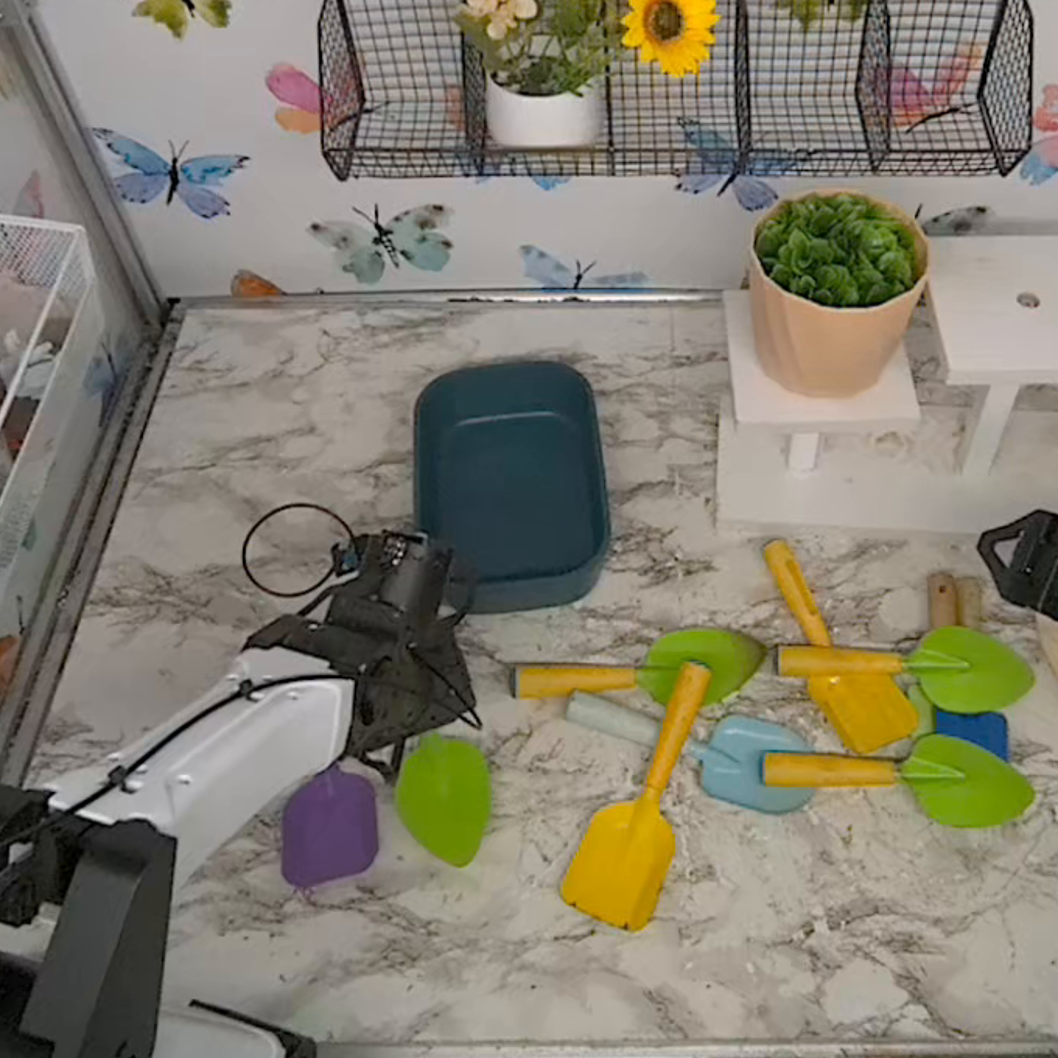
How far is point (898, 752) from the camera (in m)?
0.922
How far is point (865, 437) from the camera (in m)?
1.103
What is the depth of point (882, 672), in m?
0.953
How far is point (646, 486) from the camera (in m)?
1.092
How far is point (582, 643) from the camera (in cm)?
98.8
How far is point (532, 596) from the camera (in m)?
1.012
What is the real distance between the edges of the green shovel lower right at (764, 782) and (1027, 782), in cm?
20.9
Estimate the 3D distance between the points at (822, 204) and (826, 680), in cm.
38.5
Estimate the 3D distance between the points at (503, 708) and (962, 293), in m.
0.495
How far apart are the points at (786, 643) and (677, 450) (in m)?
0.227
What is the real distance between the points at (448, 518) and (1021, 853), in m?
0.546
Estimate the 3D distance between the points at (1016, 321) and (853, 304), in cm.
14.2
